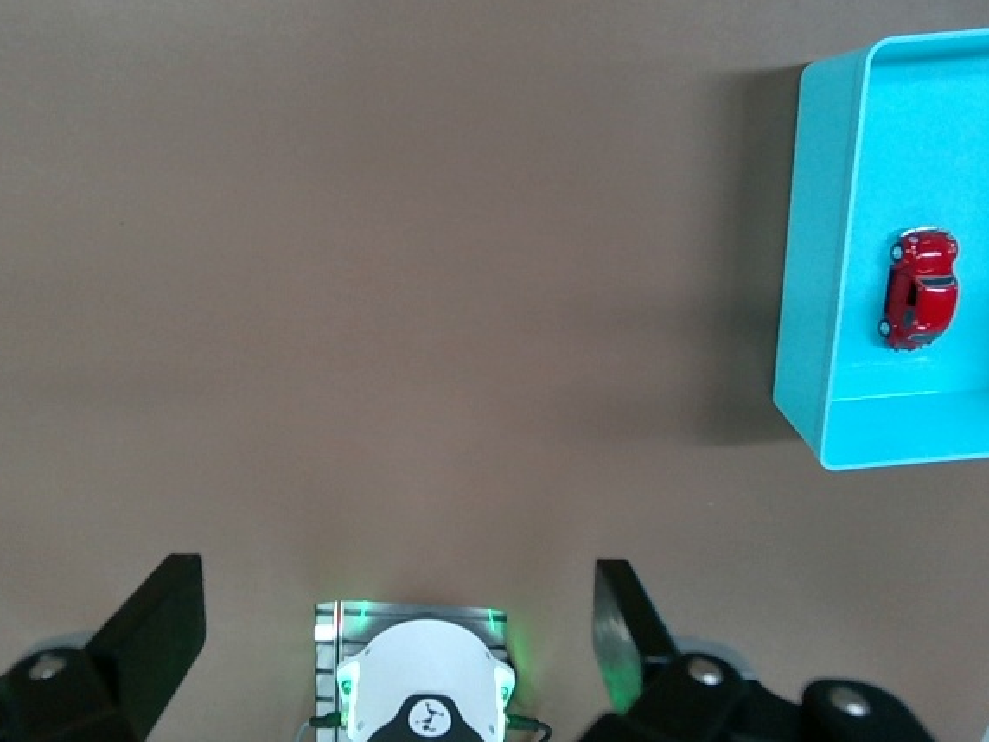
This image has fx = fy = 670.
(1) Tell me how long the toy is, end to end. Answer in metres.
Solution: Roughly 0.103 m
(2) Camera distance of the box? Answer in metres.
Solution: Roughly 0.507 m
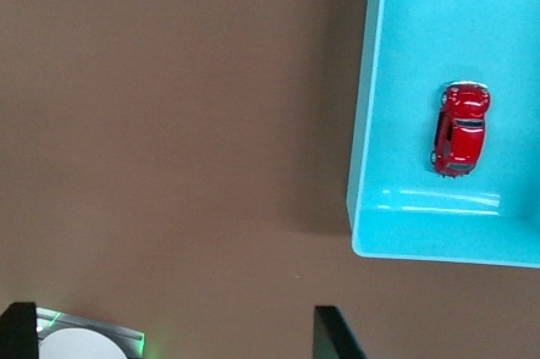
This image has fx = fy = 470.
(3) Camera distance of the toy? Answer in metres.
Solution: Roughly 0.503 m
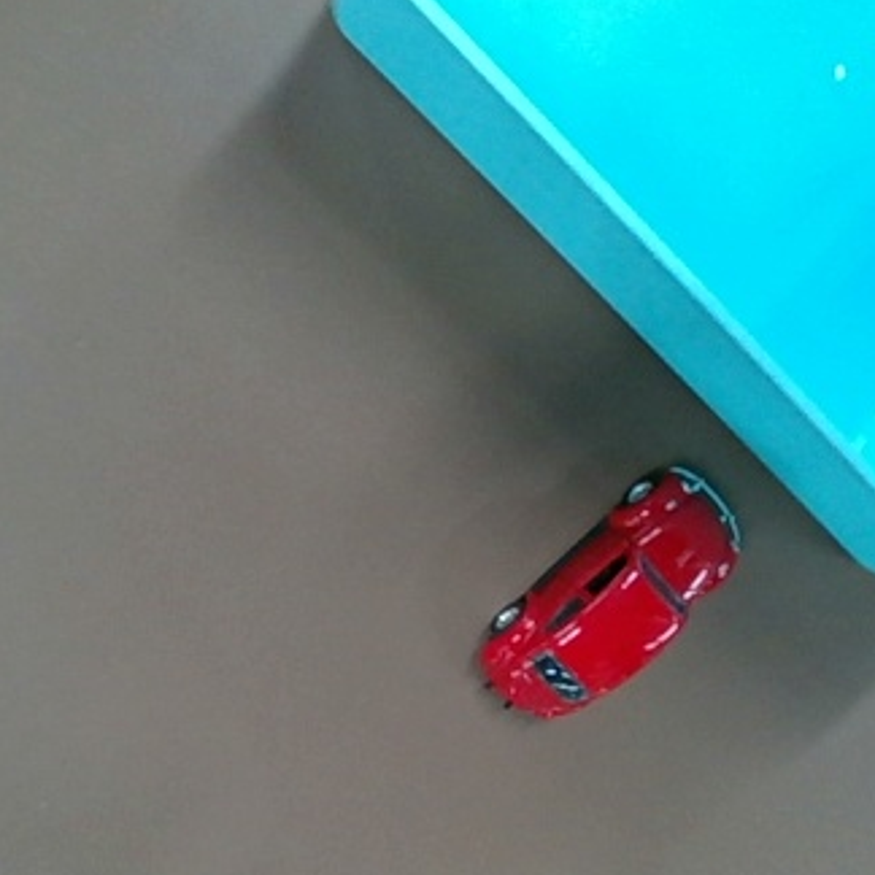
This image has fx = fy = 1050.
(4) Camera distance of the toy? Answer in metres.
Solution: Roughly 0.376 m
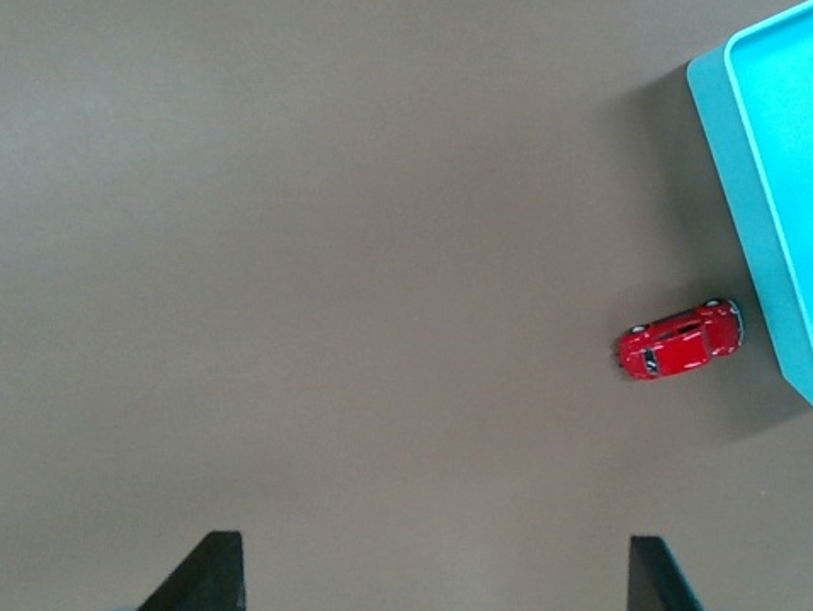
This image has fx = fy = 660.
(5) Camera distance of the toy? Answer in metres.
Solution: Roughly 0.552 m
